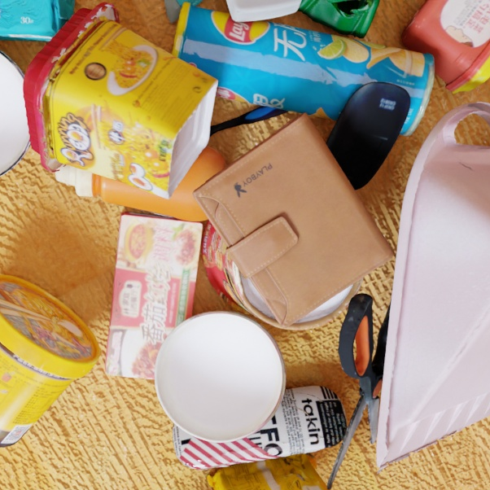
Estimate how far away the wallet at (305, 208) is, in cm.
57.2
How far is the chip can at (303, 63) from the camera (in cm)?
62.7
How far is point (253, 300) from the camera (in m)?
0.59
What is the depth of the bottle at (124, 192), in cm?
65.7
